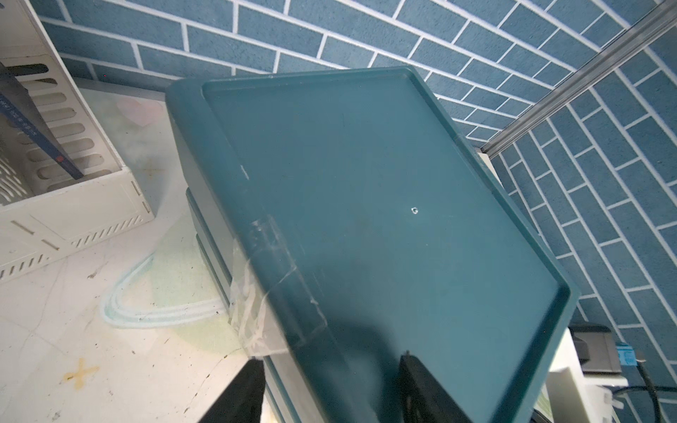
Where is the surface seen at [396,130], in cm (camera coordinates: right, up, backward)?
(4.4, 5.9, -15.8)

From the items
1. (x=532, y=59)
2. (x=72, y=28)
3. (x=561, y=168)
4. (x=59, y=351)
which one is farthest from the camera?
(x=561, y=168)

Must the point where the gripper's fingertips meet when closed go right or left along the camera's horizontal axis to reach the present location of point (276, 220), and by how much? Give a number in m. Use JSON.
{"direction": "left", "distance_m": 0.023}

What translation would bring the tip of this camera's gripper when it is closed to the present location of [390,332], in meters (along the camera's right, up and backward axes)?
(0.024, 0.009, -0.002)

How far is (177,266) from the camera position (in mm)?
278

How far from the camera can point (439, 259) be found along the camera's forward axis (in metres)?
0.129

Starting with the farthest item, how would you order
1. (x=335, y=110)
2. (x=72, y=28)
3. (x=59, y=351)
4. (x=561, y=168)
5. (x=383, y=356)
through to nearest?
(x=561, y=168) > (x=72, y=28) > (x=59, y=351) > (x=335, y=110) > (x=383, y=356)

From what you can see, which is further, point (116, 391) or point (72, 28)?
point (72, 28)

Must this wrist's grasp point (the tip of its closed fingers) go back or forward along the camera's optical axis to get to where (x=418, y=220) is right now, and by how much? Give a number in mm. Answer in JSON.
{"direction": "forward", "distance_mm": 38}

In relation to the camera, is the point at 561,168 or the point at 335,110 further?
the point at 561,168

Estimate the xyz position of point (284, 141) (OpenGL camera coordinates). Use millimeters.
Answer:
(-24, 39, -119)

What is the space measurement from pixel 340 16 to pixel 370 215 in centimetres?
34.2

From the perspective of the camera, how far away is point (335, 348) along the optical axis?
7.8 cm

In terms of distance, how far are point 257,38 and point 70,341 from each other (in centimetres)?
39.7

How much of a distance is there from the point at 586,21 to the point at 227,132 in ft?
2.036

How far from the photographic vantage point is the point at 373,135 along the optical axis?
147mm

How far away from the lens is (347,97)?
0.497 ft

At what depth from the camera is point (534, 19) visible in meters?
0.378

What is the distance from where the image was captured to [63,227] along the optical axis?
0.215 meters

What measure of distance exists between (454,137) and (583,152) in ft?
1.950

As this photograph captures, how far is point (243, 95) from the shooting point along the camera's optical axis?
0.122 m

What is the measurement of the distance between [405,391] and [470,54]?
516mm

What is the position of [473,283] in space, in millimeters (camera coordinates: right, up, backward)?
(79, -31, -132)

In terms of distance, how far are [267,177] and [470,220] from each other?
0.420 feet

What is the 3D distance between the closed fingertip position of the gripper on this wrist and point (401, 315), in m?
0.034

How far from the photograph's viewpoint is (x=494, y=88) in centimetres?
49.1

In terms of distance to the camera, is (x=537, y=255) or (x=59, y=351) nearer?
(x=537, y=255)
